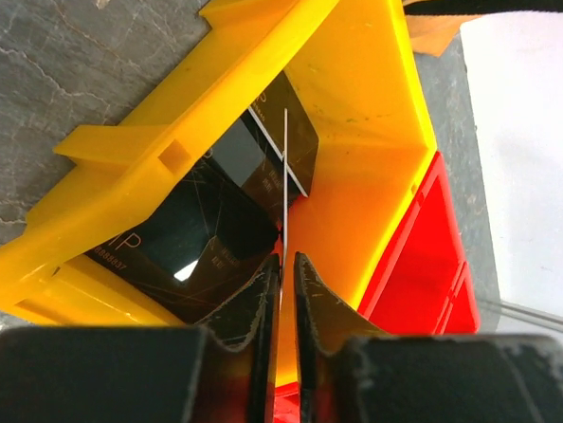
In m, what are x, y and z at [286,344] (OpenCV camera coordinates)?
(0.002, 0.061, 0.170)

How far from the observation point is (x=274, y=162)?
7.94 inches

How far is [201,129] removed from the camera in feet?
0.320

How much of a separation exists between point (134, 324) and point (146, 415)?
0.344ft

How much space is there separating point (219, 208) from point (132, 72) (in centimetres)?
6.9

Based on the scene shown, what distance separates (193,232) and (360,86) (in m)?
0.111

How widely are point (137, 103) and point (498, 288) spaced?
2.825 feet

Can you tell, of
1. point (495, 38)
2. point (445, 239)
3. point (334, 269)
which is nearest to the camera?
point (334, 269)

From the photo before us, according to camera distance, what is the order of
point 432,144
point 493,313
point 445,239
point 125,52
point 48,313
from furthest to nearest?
point 493,313 > point 445,239 > point 432,144 > point 125,52 > point 48,313

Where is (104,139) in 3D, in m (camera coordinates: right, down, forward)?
(-0.056, -0.023, 0.118)

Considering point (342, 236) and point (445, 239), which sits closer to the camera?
point (342, 236)

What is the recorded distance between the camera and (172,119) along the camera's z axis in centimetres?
13.2

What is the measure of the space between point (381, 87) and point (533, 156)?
18.14 inches

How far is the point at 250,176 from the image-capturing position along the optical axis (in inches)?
7.52

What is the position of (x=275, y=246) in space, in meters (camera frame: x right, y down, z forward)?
(-0.003, 0.020, 0.211)

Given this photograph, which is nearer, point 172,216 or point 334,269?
point 172,216

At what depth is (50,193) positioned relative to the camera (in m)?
0.139

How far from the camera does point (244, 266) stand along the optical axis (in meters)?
0.196

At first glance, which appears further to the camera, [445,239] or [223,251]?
[445,239]

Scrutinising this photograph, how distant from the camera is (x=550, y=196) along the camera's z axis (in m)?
0.564

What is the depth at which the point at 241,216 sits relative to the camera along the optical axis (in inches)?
7.46

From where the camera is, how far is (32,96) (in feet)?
0.441

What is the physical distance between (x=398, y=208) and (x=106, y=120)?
142 millimetres
